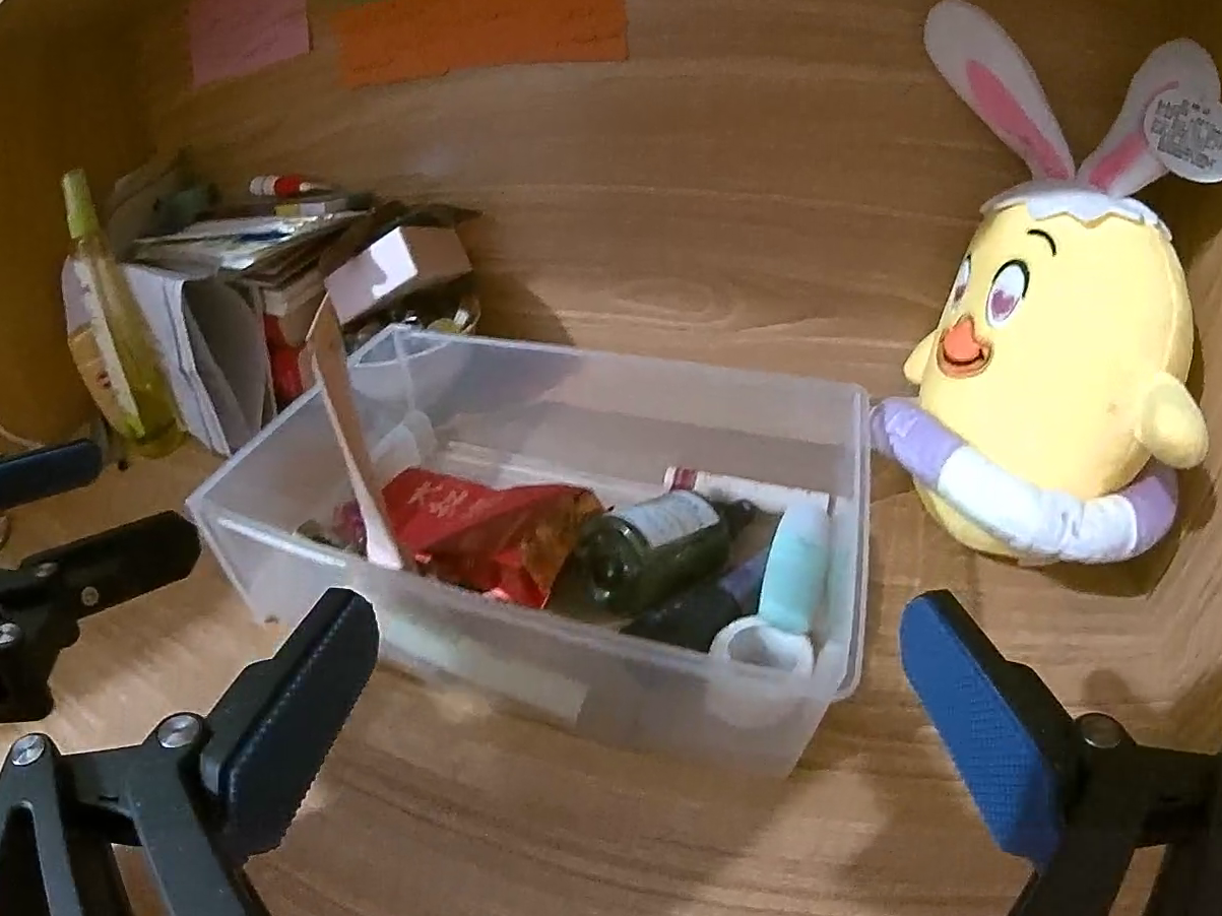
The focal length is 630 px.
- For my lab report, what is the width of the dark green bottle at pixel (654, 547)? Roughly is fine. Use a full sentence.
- The width across the dark green bottle at pixel (654, 547) works out to 4 centimetres.
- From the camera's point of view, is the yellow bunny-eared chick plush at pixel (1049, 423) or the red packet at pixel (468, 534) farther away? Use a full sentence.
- Between the red packet at pixel (468, 534) and the yellow bunny-eared chick plush at pixel (1049, 423), the greater distance from the camera belongs to the red packet.
